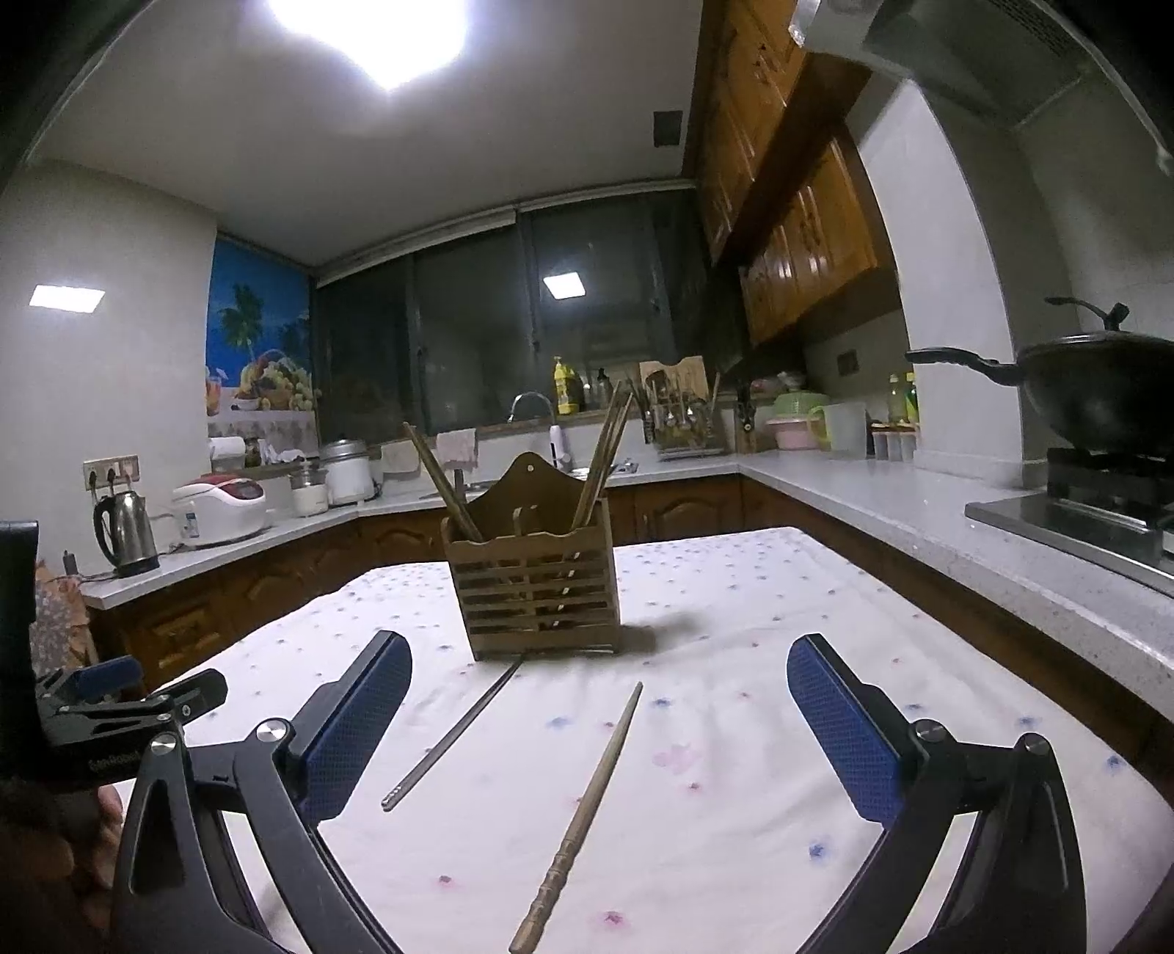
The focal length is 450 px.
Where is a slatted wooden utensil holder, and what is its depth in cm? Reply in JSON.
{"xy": [536, 588], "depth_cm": 38.8}
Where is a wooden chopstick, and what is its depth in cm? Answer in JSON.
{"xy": [605, 770], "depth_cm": 23.3}
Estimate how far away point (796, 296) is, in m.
1.266
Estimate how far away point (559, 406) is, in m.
1.974
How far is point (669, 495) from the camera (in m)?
1.453
